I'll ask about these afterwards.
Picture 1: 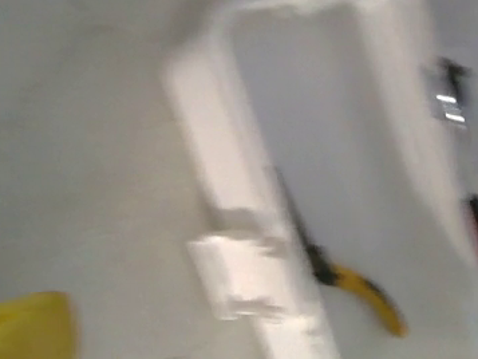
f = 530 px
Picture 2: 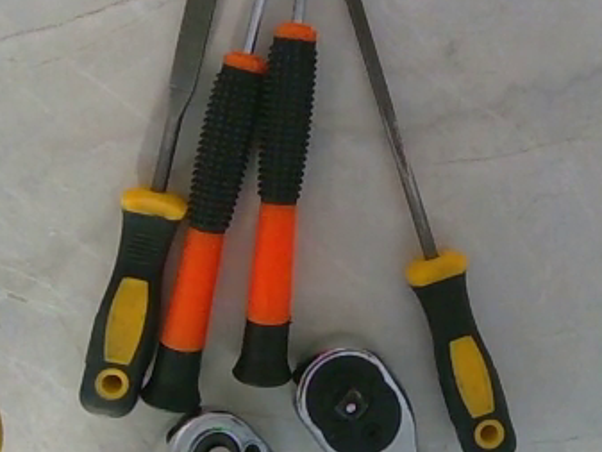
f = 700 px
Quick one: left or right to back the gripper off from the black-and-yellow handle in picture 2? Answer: left
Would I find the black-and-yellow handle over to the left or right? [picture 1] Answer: right
